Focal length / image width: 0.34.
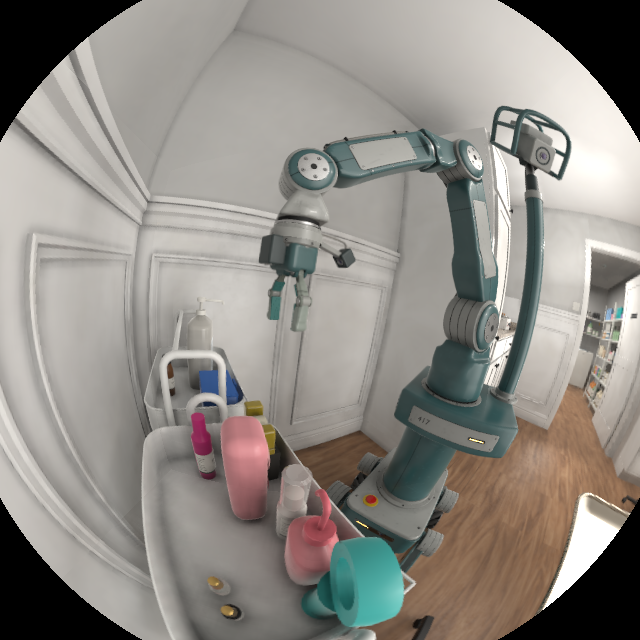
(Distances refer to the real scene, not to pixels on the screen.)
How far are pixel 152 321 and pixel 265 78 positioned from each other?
124.3cm

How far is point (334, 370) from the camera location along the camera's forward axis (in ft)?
4.034

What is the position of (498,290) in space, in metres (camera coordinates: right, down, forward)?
(0.984, -0.163, 0.931)

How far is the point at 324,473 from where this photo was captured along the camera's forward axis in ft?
3.445

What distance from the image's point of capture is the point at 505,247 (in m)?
0.927

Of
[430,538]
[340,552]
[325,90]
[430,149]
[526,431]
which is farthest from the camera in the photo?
[526,431]

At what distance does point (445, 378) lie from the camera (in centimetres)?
41.1

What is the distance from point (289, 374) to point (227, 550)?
2.979 ft

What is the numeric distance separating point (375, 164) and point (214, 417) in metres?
0.564

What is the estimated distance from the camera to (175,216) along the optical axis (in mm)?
626

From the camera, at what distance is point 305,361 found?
3.625 ft

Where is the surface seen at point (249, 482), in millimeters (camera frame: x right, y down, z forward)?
(-84, 193, 203)

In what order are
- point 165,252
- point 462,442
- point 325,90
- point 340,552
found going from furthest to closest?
point 325,90 → point 165,252 → point 462,442 → point 340,552

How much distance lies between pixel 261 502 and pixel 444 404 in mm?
384

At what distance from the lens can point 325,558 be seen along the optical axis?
12.5 centimetres

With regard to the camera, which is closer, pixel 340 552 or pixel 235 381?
pixel 340 552

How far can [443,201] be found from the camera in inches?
38.89

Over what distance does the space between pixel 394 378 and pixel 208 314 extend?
1.102 meters

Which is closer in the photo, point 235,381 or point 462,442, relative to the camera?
point 462,442

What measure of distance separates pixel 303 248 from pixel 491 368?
1.681 meters

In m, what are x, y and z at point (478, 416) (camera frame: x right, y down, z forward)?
(0.320, 0.195, 0.335)

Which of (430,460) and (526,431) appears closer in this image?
(430,460)

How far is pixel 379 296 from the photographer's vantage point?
4.225 feet
